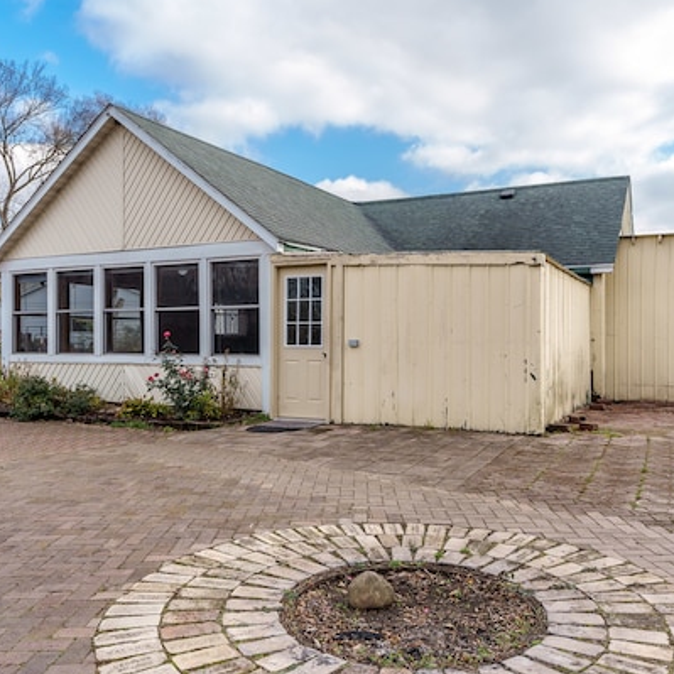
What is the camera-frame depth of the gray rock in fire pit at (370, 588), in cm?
270.9
